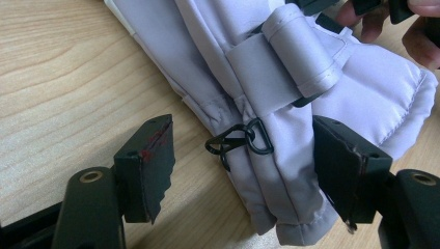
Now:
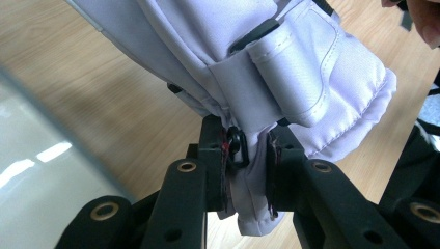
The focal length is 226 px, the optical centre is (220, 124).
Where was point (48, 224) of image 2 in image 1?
out of view
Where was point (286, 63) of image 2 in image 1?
moved
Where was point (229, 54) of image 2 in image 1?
moved
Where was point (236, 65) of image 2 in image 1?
moved
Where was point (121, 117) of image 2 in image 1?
out of view
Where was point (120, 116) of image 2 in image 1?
out of view
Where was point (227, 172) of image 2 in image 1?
moved
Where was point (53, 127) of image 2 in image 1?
out of view
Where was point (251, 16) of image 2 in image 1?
moved
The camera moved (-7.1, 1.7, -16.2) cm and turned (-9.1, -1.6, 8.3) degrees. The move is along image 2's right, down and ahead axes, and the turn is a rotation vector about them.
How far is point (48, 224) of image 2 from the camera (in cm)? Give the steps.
Same point in image 1: out of view, so can't triangulate
Depth ≈ 17.9 cm
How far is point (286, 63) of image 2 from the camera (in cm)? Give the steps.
Same point in image 1: it moved, so can't triangulate
Depth ≈ 7.0 cm
